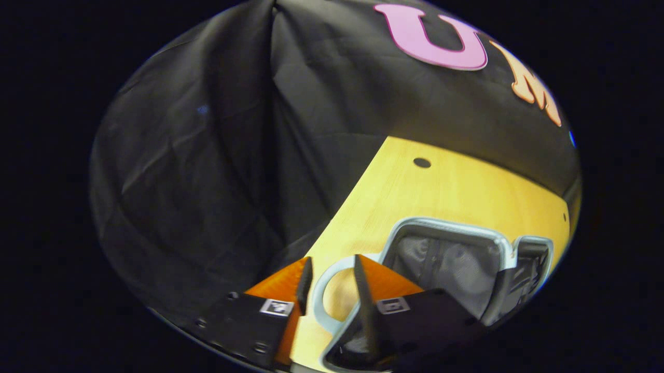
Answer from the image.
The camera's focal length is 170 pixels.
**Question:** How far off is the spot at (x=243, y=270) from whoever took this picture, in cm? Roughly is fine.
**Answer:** 58 cm

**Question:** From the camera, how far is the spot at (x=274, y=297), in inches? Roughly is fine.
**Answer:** 3 in

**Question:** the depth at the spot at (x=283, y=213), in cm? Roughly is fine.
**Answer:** 72 cm

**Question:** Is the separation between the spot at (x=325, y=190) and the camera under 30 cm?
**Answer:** no

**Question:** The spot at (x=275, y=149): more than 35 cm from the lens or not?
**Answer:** yes

